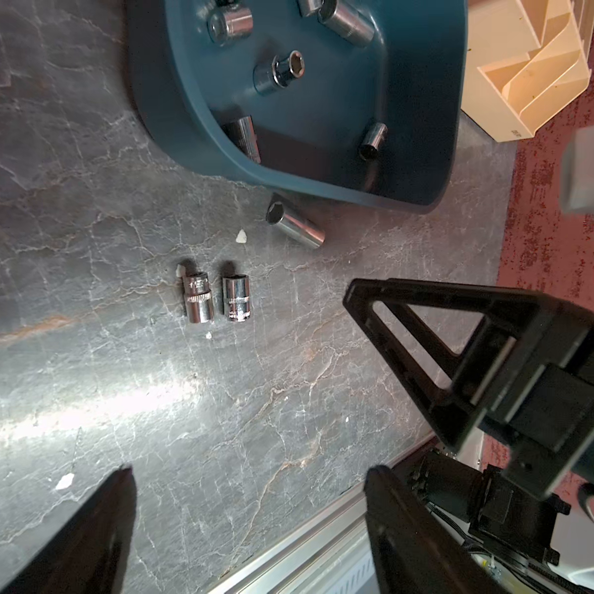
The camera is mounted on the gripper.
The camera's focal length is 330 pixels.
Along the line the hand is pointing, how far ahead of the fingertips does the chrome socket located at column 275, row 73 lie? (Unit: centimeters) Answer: 16.4 cm
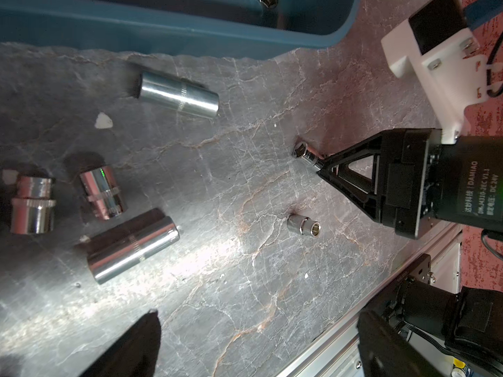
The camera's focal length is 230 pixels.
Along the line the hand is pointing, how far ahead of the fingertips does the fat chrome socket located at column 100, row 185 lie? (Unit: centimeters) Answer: 4.9 cm
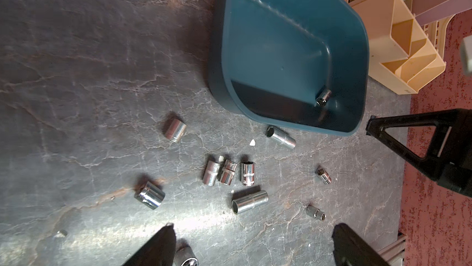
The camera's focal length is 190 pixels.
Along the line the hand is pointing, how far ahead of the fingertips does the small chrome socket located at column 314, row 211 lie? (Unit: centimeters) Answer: 15.7 cm
